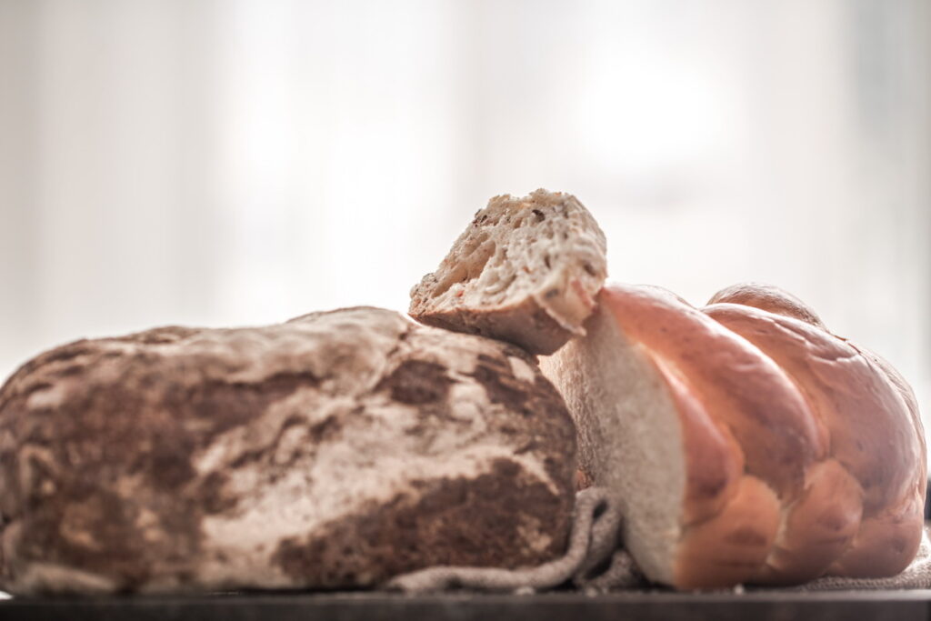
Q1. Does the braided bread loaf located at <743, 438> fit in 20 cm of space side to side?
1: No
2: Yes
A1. 2: Yes

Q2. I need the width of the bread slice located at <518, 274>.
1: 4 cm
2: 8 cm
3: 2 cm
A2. 2: 8 cm

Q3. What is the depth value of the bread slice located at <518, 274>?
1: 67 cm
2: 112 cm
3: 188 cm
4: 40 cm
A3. 4: 40 cm

